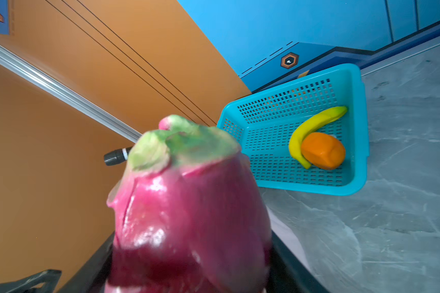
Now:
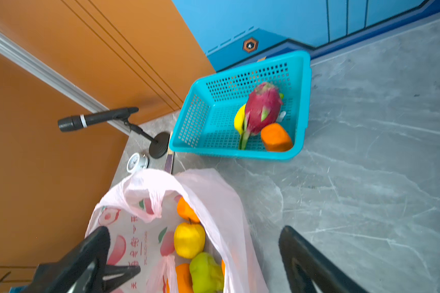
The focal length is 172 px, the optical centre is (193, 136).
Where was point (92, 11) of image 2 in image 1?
[130, 53]
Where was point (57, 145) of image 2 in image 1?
[103, 176]
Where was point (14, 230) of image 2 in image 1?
[68, 259]
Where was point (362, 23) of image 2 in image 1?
[439, 15]
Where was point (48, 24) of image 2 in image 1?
[94, 69]
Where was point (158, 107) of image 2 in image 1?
hidden
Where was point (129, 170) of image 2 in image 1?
hidden
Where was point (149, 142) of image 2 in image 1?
hidden
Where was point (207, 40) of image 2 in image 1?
[240, 62]
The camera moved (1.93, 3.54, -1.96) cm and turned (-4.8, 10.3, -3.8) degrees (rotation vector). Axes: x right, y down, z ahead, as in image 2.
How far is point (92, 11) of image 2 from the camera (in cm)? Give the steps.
Same point in image 1: (130, 53)
Lens distortion: small, but non-square pixels can throw off triangulation
Depth ~ 50.6 cm
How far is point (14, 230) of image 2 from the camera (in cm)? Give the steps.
Same point in image 1: (68, 259)
Lens distortion: small, but non-square pixels can throw off triangulation
Depth ~ 58.2 cm
